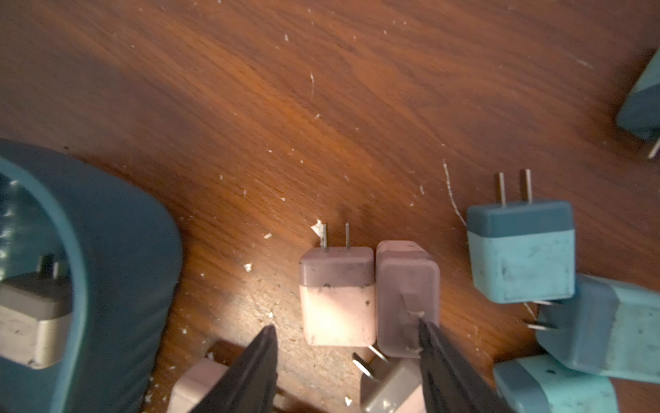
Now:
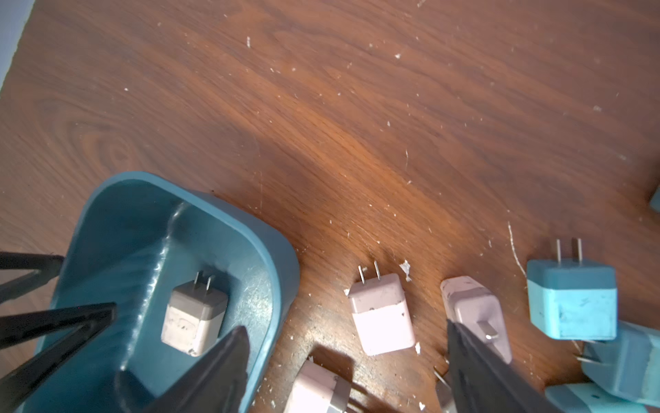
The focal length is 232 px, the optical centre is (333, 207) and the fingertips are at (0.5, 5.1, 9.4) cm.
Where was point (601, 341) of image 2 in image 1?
[557, 302]
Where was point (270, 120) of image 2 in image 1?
[132, 45]
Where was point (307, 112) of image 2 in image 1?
[180, 29]
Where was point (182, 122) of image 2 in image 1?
[16, 54]
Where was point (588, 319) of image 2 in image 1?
[539, 273]
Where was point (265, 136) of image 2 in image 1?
[127, 67]
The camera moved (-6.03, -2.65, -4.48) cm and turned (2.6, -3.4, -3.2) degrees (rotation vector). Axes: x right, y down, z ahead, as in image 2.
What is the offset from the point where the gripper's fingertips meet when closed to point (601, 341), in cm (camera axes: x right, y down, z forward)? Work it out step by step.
Same point in image 1: (557, 302)
Lens distortion: small
Without the rotation = (557, 302) rotated by (-2.6, 3.4, 3.2) degrees = (584, 335)
Shift in x = 584 - 601 = -17 px
Pixels from centre = 584 - 333 = 251 px
Depth = (focal length × move right - pixels from centre × move ahead) / shift = (232 × (-6.03) - 251 × (-4.48)) / (-17) = (-1398.96 - (-1124.48)) / (-17) = -274.48 / (-17) = 16.1 cm
Right of the camera ≈ 18.7 cm
Down from the camera ≈ 8.8 cm
From the fingertips = (right, down, depth) - fingertips = (18.7, 8.8, 16.1) - (0.5, 5.1, 9.4) = (18.2, 3.7, 6.7) cm
Between the fingers? no
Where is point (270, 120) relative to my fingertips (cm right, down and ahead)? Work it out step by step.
Same point in image 1: (132, 45)
Lens distortion: small
Without the rotation = (132, 45) rotated by (-2.6, 3.4, 3.2) degrees = (169, 57)
Shift in x = 169 - 270 = -101 px
Pixels from centre = 169 - 333 = -164 px
Depth = (focal length × move right - pixels from centre × move ahead) / shift = (232 × (-6.03) - (-164) × (-4.48)) / (-101) = (-1398.96 - 734.72) / (-101) = -2133.68 / (-101) = 21.1 cm
Right of the camera ≈ -5.8 cm
Down from the camera ≈ -7.4 cm
From the fingertips = (right, down, depth) - fingertips = (-5.8, -7.4, 21.1) - (0.5, 5.1, 9.4) = (-6.3, -12.5, 11.7) cm
Between the fingers? no
